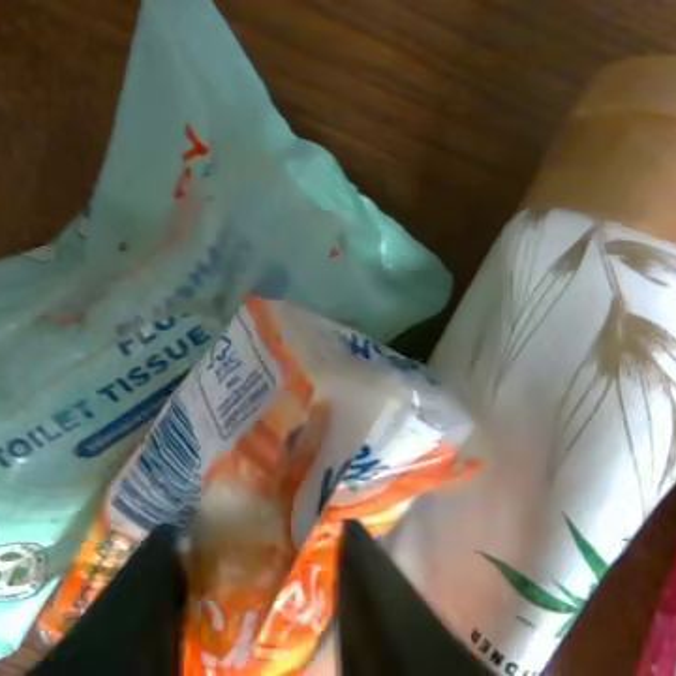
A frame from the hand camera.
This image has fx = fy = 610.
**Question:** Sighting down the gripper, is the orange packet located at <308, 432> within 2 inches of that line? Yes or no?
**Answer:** yes

